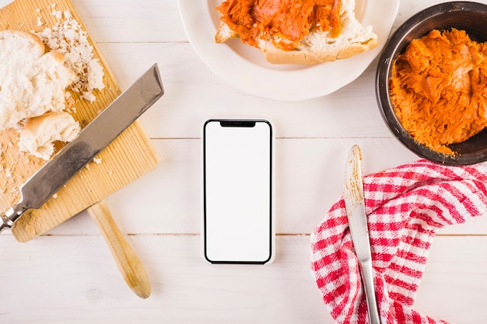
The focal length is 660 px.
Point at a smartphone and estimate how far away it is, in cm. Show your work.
Location: (238, 192)
Opposite edges: (238, 120), (238, 262)
Span in the image = 262 - 120 = 142 px
Real span ~ 14.1 cm
Distance = focal length * real span / span in the image = 660 * 14.1 / 142 = 65.5 cm
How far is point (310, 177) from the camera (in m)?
0.663
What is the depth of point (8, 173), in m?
0.634
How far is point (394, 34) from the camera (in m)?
0.594
